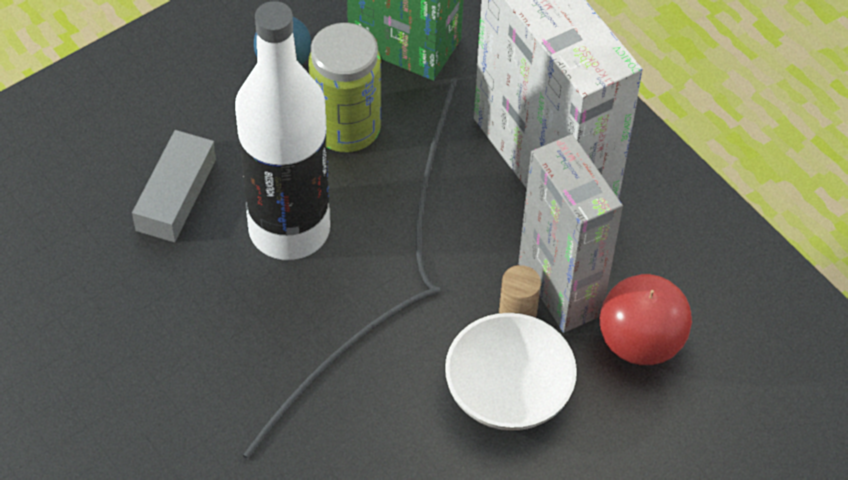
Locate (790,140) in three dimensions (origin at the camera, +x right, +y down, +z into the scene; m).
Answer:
(0.569, -0.155, 2.867)

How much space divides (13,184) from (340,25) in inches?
13.69

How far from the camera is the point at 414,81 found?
183.2 cm

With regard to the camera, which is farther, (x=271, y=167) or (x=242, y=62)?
(x=242, y=62)

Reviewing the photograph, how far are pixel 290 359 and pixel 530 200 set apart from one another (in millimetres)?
258

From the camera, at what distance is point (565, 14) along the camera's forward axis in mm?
1606

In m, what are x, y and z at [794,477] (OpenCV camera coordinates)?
(0.321, 0.206, 1.598)

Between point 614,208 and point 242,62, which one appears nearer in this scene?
point 614,208

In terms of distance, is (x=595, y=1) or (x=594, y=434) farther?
(x=595, y=1)

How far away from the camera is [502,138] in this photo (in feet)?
5.782

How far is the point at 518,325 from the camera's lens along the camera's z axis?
165.1cm

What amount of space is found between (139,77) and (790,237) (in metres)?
1.263

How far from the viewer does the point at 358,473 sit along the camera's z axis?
159.2cm

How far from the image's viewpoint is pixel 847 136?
2.874 m

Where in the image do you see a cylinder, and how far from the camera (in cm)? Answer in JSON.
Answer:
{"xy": [520, 291], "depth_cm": 163.7}

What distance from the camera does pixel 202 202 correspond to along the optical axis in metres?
1.747

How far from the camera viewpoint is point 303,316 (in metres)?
1.679

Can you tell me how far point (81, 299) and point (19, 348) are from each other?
7.2cm
